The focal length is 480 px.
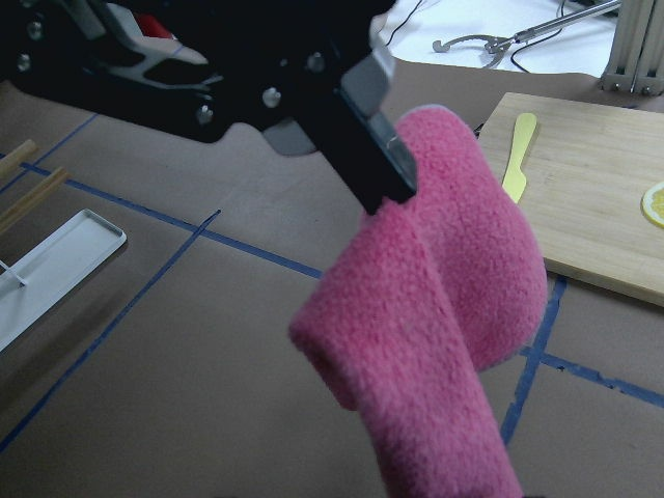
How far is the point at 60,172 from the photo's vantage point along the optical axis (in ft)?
1.798

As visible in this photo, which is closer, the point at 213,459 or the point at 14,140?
the point at 213,459

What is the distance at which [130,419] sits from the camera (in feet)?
1.453

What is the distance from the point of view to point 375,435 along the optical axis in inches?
5.57

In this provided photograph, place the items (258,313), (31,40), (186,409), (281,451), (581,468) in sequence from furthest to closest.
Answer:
(258,313) → (186,409) → (281,451) → (581,468) → (31,40)

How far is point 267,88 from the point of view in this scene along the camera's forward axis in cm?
12.7

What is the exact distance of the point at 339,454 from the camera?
0.379 metres

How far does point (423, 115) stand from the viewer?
6.70 inches

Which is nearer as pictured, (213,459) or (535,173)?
(213,459)

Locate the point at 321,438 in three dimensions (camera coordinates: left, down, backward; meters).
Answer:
(0.010, 0.156, -0.391)

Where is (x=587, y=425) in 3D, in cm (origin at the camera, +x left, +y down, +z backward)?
(-18.7, 13.1, -35.2)

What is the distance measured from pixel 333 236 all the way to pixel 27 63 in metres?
0.413

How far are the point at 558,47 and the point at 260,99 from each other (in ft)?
2.947

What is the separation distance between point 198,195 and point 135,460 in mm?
339

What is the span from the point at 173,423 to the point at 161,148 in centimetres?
45.4

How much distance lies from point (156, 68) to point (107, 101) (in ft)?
0.056

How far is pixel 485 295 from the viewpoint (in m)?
0.168

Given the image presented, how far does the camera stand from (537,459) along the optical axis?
0.346m

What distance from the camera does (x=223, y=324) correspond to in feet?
1.611

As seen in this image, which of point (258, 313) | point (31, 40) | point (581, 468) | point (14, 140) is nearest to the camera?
point (31, 40)

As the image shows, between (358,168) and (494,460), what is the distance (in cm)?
9.9

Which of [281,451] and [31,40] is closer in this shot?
[31,40]

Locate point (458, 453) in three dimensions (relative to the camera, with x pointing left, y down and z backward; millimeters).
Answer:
(-37, 62, -144)
